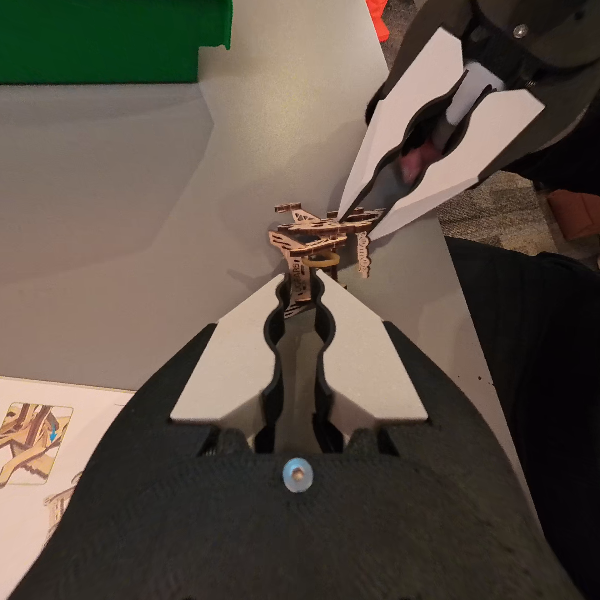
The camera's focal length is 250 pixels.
[INFO] measured depth of pixel <278, 24> (millimetres): 206
[INFO] which farther pixel <424, 242> or pixel <286, 177>: pixel <424, 242>
[INFO] larger camera distance pixel <333, 47> or pixel <13, 127>: pixel <333, 47>
[INFO] pixel <323, 120> depth (from camera) (millimetres): 205
